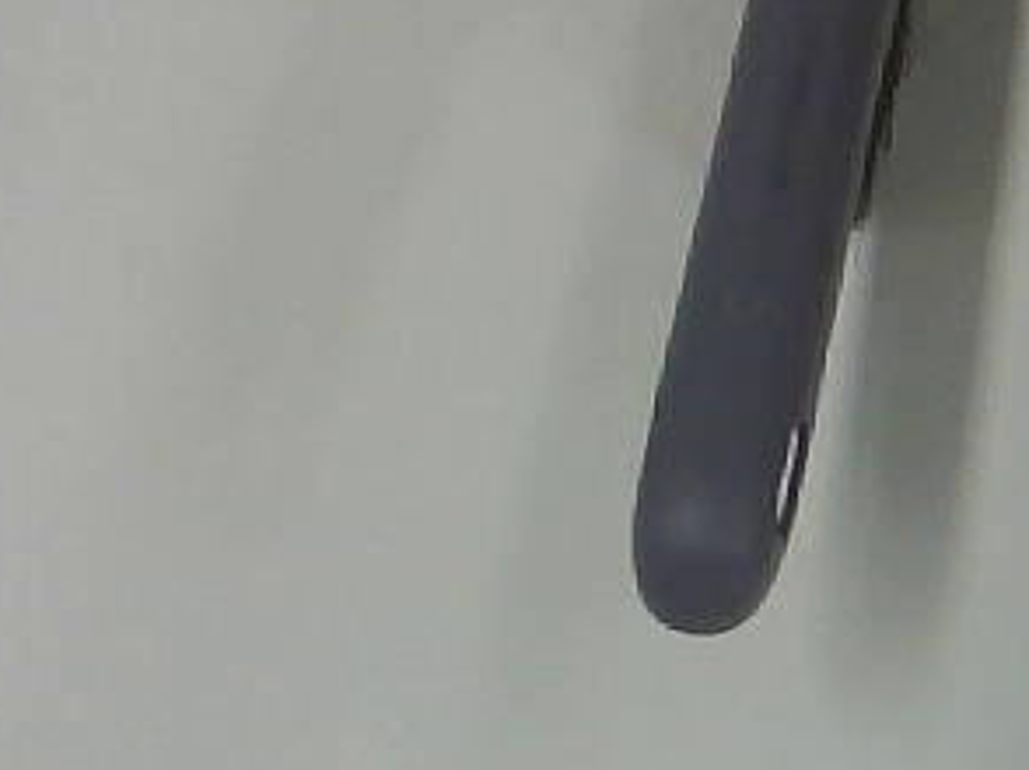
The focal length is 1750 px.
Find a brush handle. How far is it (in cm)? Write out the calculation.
Location: (726, 453)
Opposite edges: (704, 191), (851, 222)
Apparent size = sqrt((851 - 704)^2 + (222 - 191)^2) = 150 px
Physical size ≈ 2.7 cm
Depth = focal length * physical size / apparent size = 1750 * 2.7 / 150 = 31.5 cm
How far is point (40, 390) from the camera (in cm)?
44.5
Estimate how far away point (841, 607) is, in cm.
42.1
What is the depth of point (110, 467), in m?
0.439
